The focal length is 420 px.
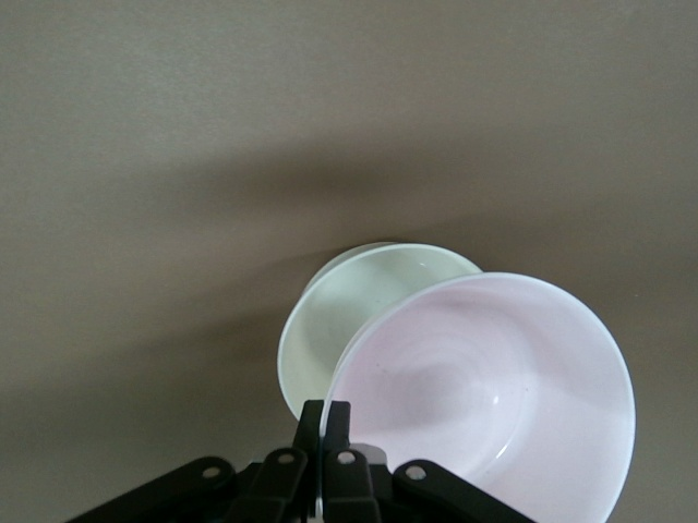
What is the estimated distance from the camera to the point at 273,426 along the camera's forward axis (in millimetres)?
271

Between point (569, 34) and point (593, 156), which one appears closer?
point (569, 34)

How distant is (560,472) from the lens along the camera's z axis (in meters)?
0.175

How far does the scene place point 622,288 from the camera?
29.1cm

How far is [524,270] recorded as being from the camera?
27.0 cm

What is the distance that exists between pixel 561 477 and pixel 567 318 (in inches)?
2.68

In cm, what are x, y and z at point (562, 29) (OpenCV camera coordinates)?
(11.3, -12.7, 22.5)

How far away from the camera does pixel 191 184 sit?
21.2cm

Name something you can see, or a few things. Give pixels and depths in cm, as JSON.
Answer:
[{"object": "pink bowl", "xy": [496, 398], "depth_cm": 19.4}, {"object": "white bowl", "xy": [347, 316], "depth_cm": 24.1}]

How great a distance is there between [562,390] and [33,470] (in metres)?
0.294

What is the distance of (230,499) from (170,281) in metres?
0.145

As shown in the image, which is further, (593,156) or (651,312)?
(651,312)

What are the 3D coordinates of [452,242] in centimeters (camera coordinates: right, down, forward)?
(6.0, -1.4, 25.3)

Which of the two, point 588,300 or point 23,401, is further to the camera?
point 588,300

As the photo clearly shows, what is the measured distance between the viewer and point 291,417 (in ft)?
0.889

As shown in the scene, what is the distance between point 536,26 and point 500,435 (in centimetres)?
20.9

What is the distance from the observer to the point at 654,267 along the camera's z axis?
29.1 centimetres

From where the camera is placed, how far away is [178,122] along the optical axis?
7.93 inches
